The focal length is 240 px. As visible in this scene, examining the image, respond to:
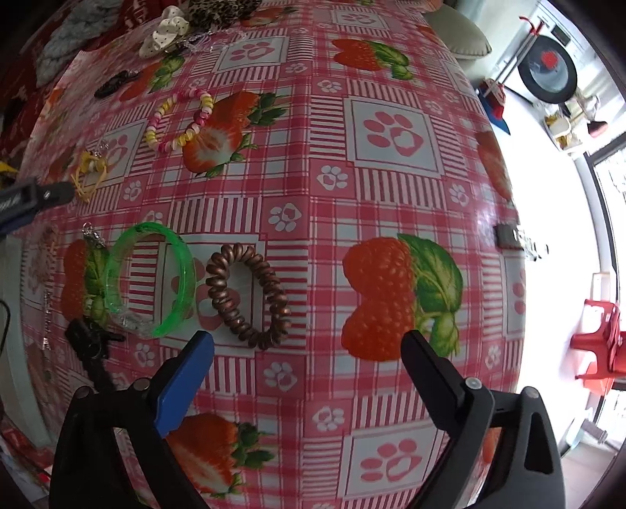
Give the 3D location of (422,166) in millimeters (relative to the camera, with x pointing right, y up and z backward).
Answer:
(85, 74, -151)

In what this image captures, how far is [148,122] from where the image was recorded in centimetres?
16.0

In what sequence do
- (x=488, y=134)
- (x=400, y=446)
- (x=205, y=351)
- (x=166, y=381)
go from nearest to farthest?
(x=166, y=381), (x=205, y=351), (x=400, y=446), (x=488, y=134)

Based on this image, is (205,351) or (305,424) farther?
(305,424)

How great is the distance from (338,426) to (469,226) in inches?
6.50

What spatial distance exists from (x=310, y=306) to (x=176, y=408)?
9.0 centimetres

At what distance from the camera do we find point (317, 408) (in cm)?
12.8

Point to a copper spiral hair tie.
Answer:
(249, 295)

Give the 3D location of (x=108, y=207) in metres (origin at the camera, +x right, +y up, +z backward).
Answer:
(-0.167, 0.051, -0.148)

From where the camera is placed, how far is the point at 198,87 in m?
0.17

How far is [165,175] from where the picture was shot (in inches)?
5.93

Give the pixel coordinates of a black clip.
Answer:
(88, 338)

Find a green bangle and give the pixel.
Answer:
(157, 278)

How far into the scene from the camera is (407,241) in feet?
0.47

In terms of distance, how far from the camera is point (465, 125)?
6.37 inches

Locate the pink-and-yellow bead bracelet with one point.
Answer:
(182,119)

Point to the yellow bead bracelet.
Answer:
(91, 174)

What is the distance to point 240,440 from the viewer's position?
0.12m

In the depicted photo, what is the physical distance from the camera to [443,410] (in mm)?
66

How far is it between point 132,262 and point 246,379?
0.379 ft

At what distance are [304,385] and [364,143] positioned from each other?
165mm
